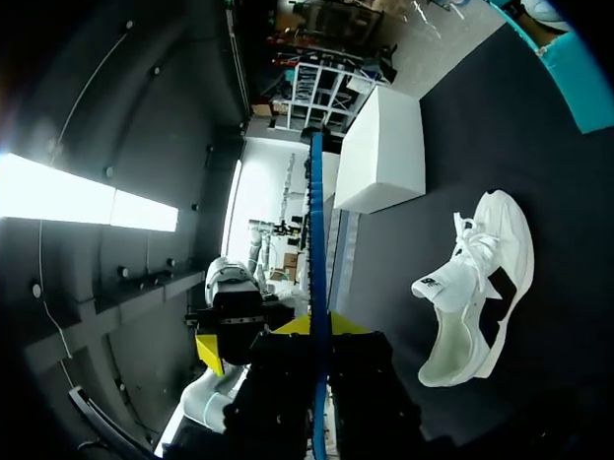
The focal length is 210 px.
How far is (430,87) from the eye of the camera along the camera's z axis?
4.587ft

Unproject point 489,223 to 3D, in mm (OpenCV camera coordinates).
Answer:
(238, -12, 194)

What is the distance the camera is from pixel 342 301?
968 millimetres

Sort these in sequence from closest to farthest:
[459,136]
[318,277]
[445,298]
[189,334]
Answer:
1. [318,277]
2. [445,298]
3. [459,136]
4. [189,334]

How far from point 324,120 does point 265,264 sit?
10.819ft

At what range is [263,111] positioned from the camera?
425.8cm

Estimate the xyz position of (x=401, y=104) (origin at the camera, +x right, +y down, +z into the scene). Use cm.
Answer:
(25.0, -34.6, 44.7)

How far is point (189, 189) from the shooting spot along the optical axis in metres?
3.897

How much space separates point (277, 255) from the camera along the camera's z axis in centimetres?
441.4

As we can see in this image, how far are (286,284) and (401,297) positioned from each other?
4.127 meters

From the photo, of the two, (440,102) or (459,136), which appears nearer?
(459,136)

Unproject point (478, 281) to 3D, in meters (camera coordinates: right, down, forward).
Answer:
(0.196, 0.058, 0.172)

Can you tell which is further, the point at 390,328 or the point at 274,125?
the point at 274,125

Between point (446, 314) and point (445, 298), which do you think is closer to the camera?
point (445, 298)

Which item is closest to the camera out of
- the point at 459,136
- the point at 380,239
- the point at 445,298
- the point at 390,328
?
the point at 445,298

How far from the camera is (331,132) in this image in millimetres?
3936

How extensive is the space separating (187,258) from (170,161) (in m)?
2.290

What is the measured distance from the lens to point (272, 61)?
2.352 meters

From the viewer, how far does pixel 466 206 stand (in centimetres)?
29.9

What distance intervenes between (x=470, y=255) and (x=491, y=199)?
0.093 meters

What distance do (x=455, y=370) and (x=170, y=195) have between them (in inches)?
164.39

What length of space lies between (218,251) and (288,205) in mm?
1978

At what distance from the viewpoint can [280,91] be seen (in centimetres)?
309.4
